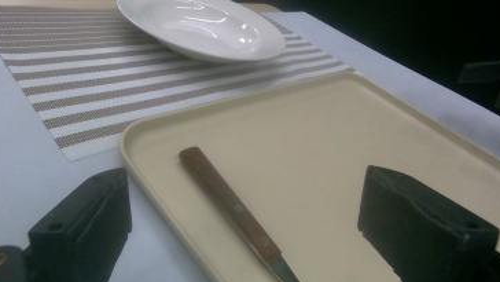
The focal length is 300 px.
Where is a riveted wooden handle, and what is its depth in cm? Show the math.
Position in the image: (198, 165)
Endpoints: (186, 150), (273, 259)
Size in pixels = sqrt((273 - 186)^2 + (259 - 150)^2) = 139 px
Real size: about 9.8 cm
Depth = focal length * real size / size in pixels = 300 * 9.8 / 139 = 21.2 cm
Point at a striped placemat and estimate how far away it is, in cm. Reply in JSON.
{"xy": [100, 79], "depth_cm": 28.0}
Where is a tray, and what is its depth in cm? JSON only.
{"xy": [291, 139], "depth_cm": 28.5}
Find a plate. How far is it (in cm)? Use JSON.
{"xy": [210, 30], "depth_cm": 41.9}
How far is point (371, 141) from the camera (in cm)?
32.3
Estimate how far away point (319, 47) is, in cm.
51.4
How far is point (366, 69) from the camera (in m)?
0.496
